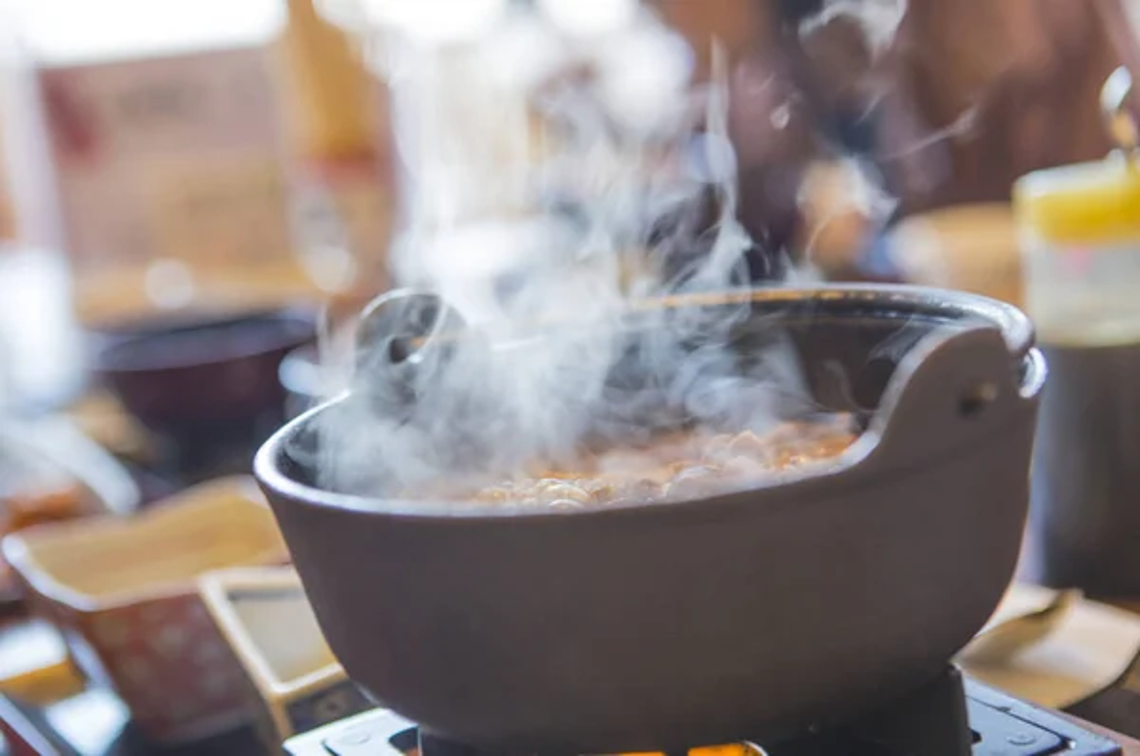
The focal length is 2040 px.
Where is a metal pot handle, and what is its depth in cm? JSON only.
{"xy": [949, 396], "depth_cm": 57.3}
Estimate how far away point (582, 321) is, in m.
0.75
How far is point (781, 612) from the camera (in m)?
0.58
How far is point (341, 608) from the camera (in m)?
0.61
